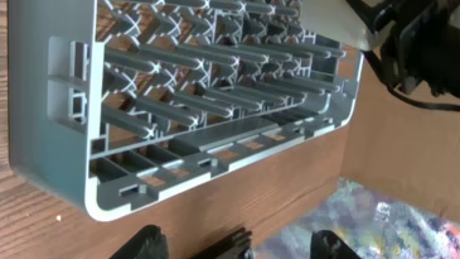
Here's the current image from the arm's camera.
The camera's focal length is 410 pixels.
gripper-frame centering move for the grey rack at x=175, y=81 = left 6.9 centimeters and down 10.3 centimeters
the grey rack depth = 44.1 centimeters
